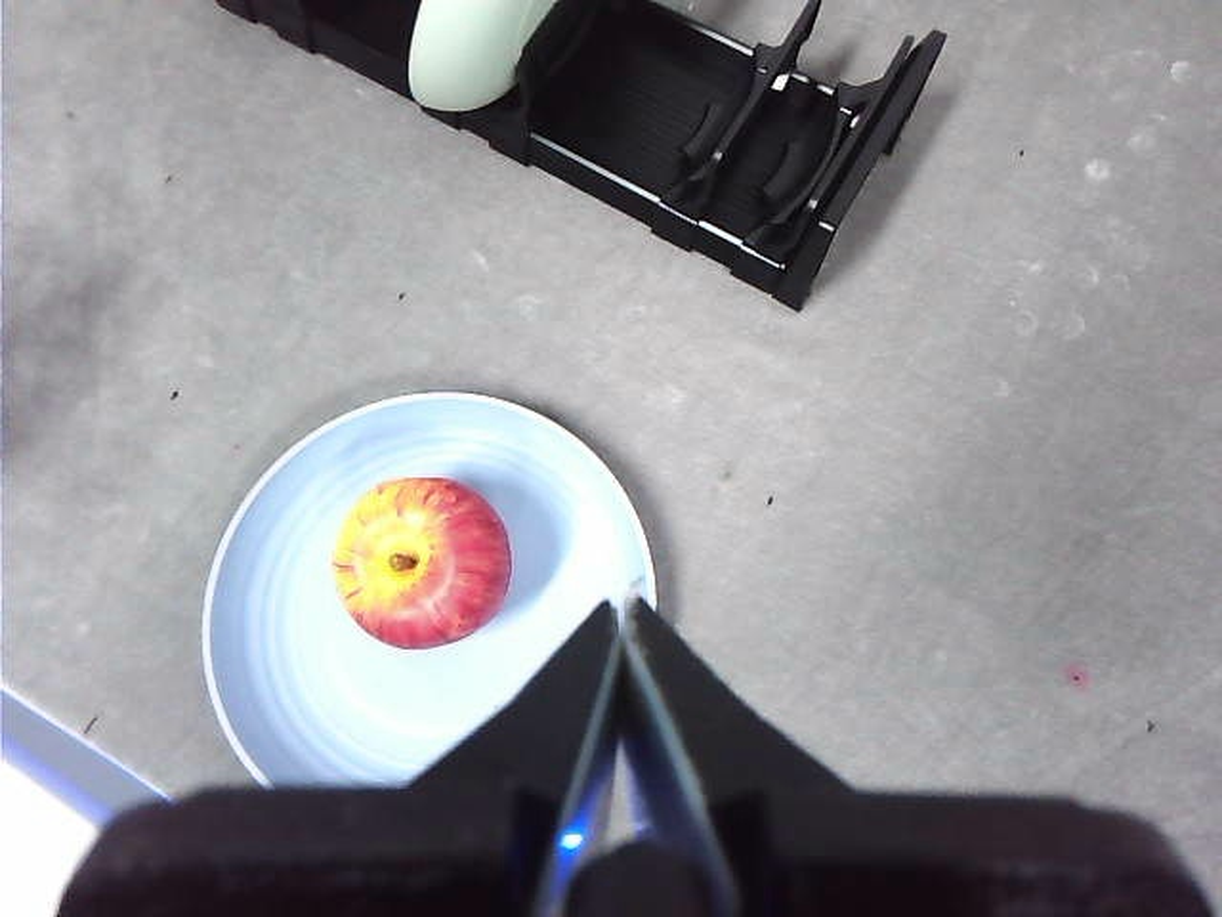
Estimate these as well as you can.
is the apple thinner than 18 centimeters across
yep
Tell me how far into the scene the apple sits, measured from the camera.
35.3 centimeters
distance from camera to the blue plate?
39.0 centimeters
